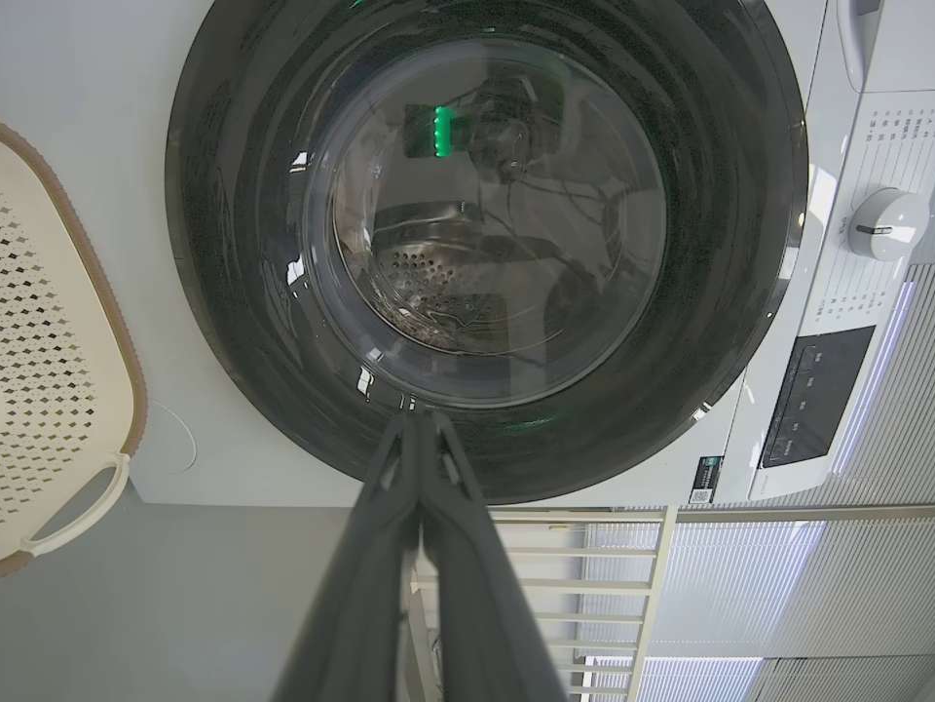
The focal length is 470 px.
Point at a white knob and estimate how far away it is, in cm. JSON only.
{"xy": [889, 217], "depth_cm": 30.9}
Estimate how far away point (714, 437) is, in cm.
41.2
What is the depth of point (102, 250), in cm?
41.0
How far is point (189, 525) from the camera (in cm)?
68.5
